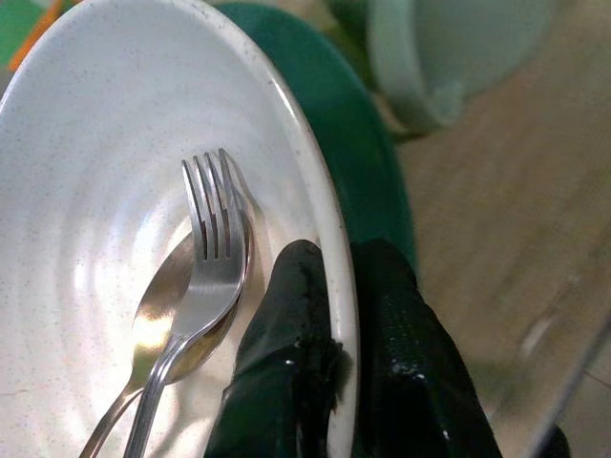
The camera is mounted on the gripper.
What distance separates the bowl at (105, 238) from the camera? 15.8 centimeters
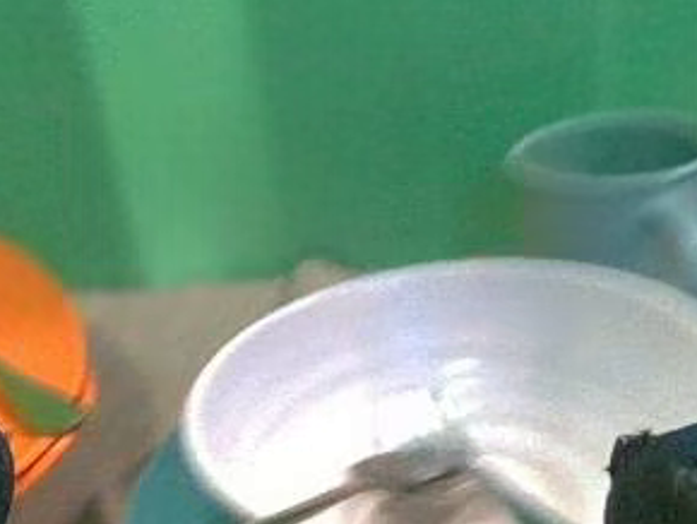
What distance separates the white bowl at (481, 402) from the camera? 34.8 centimeters
